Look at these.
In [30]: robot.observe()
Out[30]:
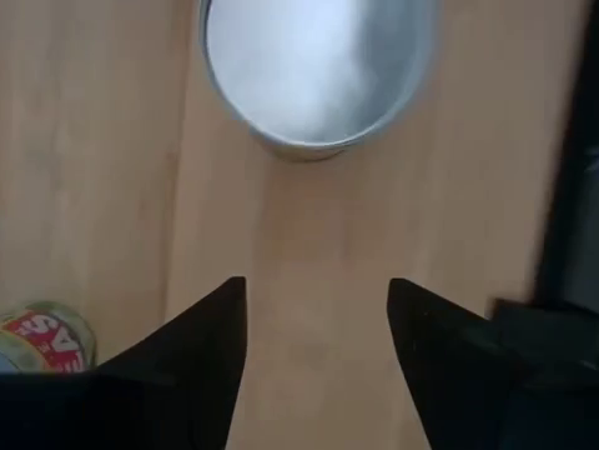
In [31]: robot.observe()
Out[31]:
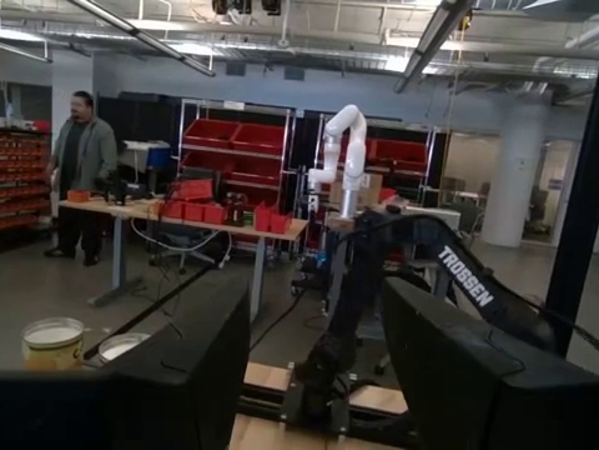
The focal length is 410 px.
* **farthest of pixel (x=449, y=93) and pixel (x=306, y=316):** pixel (x=449, y=93)
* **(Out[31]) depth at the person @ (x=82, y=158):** 333 cm
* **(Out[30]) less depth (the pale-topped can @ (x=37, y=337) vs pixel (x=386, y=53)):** pixel (x=386, y=53)
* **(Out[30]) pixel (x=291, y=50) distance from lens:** 11 cm
